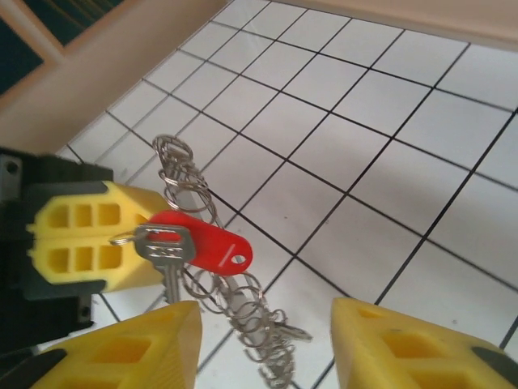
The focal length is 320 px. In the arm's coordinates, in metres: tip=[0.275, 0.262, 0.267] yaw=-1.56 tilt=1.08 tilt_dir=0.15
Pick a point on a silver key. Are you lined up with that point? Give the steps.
Silver key: pixel (167, 255)
Going straight down, the gripper lands at: (336, 383)
Offset right in the image ~ -0.045 m
Offset up in the image ~ 0.030 m
Image right, in the arm's axes = (cos(yaw), sin(yaw)) = (cos(-1.56), sin(-1.56)) = (0.011, -1.000)
Image up, in the arm's axes = (-sin(yaw), cos(yaw)) = (1.000, 0.011)
Move = offset right * image right + offset up * image up = -0.045 * (0.011, -1.000) + 0.030 * (1.000, 0.011) = (0.030, 0.045) m
Goal = tip + move = (0.275, 0.262) + (0.030, 0.045) = (0.305, 0.307) m
Distance to move = sqrt(0.030**2 + 0.045**2) = 0.054 m
Lined up (within 0.02 m)? 0.054 >= 0.02, so no
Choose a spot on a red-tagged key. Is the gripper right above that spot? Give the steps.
Red-tagged key: pixel (218, 245)
Going straight down, the gripper lands at: (336, 383)
Offset right in the image ~ -0.025 m
Offset up in the image ~ 0.034 m
Image right, in the arm's axes = (cos(yaw), sin(yaw)) = (cos(-1.56), sin(-1.56)) = (0.011, -1.000)
Image up, in the arm's axes = (-sin(yaw), cos(yaw)) = (1.000, 0.011)
Move = offset right * image right + offset up * image up = -0.025 * (0.011, -1.000) + 0.034 * (1.000, 0.011) = (0.034, 0.025) m
Goal = tip + move = (0.275, 0.262) + (0.034, 0.025) = (0.309, 0.287) m
Distance to move = sqrt(0.034**2 + 0.025**2) = 0.042 m
Lined up (within 0.02 m)? 0.042 >= 0.02, so no
